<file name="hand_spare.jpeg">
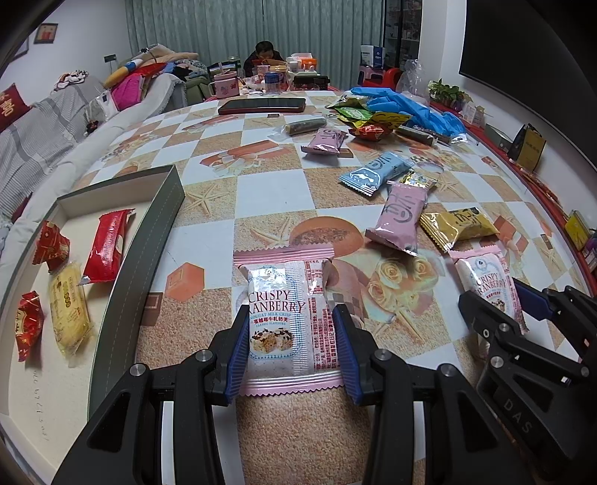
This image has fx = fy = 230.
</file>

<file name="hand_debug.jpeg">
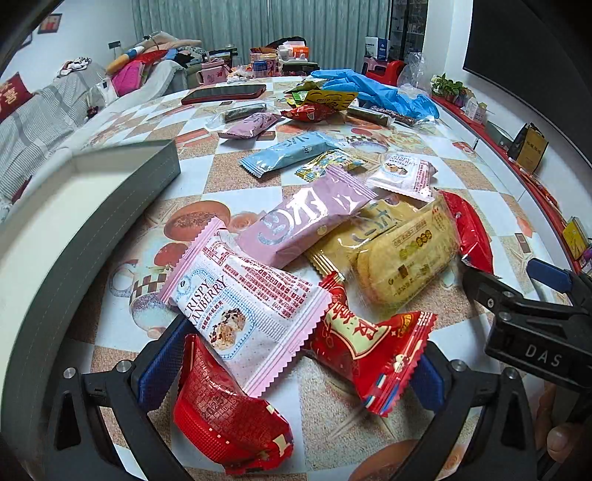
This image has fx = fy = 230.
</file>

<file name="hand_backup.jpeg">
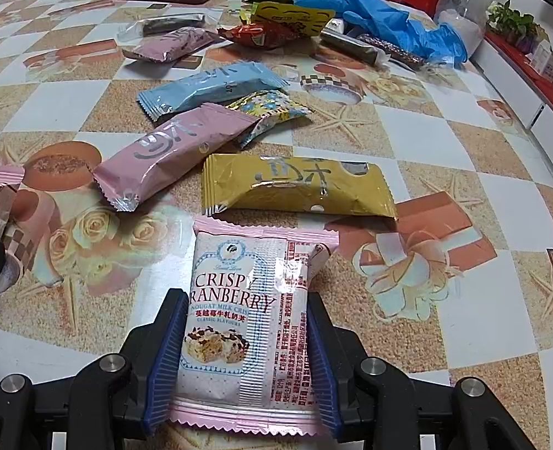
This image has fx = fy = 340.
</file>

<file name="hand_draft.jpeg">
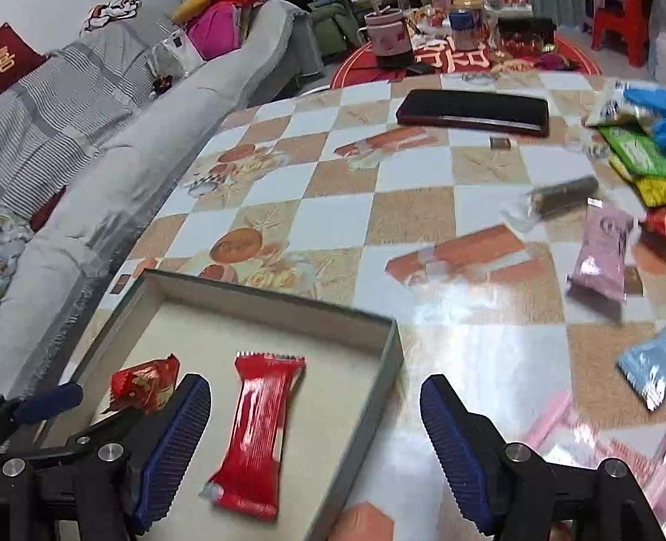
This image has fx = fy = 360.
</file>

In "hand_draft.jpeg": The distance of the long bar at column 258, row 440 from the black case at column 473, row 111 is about 35.1cm.
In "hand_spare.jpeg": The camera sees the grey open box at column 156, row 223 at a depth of 14.8cm.
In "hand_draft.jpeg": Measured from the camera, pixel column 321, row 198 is 31.3cm away.
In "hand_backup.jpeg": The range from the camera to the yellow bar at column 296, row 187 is 14.9cm.
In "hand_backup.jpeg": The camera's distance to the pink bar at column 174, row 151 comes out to 15.2cm.
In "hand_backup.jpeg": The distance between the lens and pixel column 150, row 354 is 8.0cm.
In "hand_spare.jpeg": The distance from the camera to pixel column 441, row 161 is 24.6cm.
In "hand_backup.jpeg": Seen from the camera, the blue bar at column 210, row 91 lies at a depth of 19.6cm.
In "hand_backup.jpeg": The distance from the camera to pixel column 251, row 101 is 19.7cm.
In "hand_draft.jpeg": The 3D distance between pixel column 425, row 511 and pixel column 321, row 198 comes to 25.3cm.
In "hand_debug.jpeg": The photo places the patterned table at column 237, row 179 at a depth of 18.2cm.
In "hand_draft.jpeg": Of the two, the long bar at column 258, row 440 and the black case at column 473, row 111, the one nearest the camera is the long bar.
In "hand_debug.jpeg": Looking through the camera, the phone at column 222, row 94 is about 33.0cm away.
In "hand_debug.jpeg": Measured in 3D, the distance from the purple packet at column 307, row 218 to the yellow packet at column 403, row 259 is 5.6cm.
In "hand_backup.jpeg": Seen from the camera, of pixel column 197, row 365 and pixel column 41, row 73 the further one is pixel column 41, row 73.
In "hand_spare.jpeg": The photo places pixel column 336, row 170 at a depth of 21.9cm.
